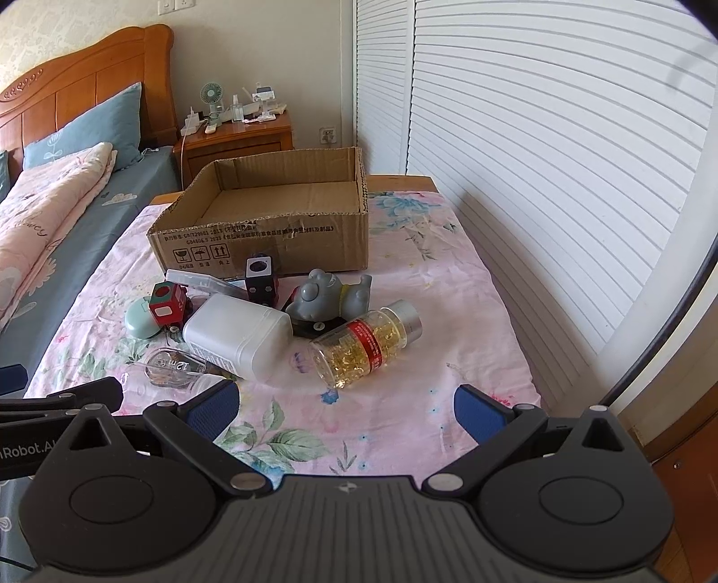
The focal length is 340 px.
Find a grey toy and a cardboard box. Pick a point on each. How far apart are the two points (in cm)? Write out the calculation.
Grey toy: at (320, 298), depth ≈ 29.1 cm
Cardboard box: at (268, 195), depth ≈ 51.0 cm
Gap in the image plane ≈ 20.2 cm
Depth gap = 51.0 − 29.1 = 21.9 cm
Straight-line distance = √(gap in the image plane² + depth gap²) = √(20.2² + 21.9²) = 29.8 cm
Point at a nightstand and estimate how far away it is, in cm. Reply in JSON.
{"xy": [235, 138], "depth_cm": 110.2}
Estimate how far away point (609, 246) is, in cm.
31.0
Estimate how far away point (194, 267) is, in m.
0.360
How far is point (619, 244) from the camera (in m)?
0.293
